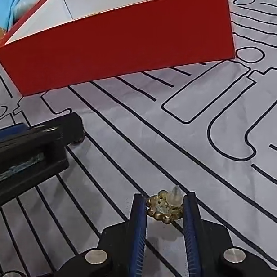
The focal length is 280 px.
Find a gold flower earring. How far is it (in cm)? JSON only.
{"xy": [163, 210], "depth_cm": 13.0}
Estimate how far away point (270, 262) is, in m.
0.120
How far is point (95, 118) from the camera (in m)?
0.220
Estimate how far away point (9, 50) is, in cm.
23.0
